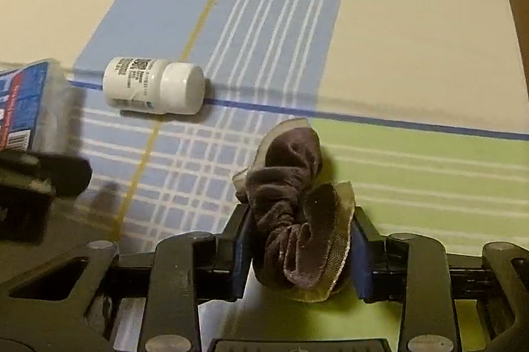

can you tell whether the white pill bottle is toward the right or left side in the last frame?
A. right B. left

B. left

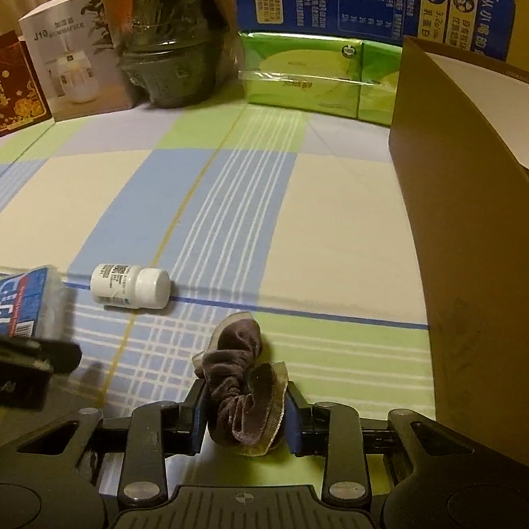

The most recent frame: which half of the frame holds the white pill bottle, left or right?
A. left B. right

A. left

